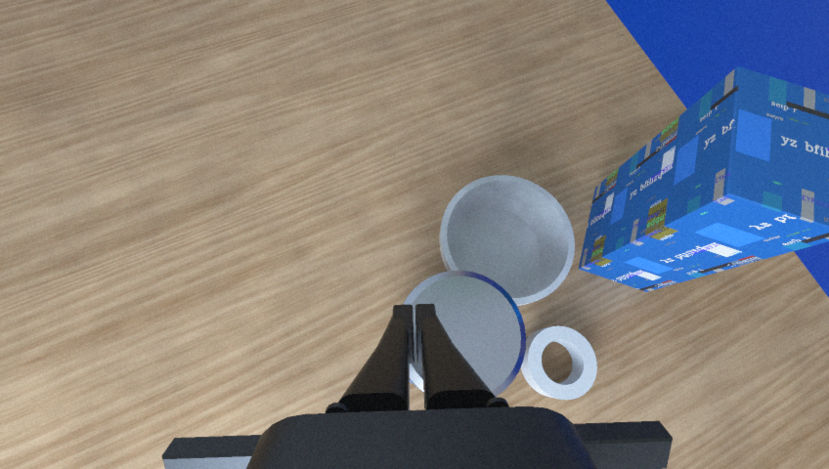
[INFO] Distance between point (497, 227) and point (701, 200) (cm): 16
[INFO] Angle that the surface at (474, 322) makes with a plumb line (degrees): 90
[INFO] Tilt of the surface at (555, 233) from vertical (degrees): 9
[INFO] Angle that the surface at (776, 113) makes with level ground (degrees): 0
